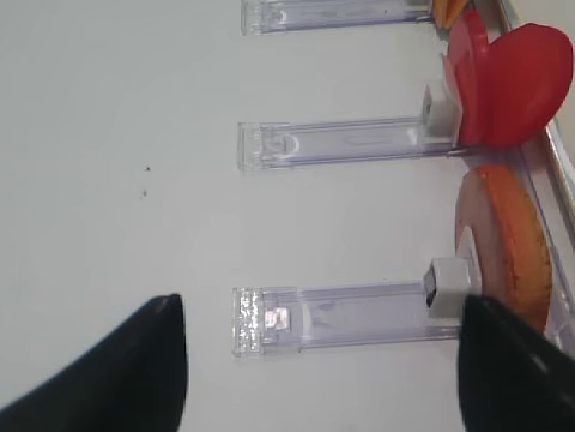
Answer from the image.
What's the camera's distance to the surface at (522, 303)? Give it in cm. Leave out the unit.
24

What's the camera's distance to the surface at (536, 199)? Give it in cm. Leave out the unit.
35

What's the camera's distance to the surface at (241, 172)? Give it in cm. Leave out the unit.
40

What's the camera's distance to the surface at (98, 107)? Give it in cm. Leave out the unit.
45

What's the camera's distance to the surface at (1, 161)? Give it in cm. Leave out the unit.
43

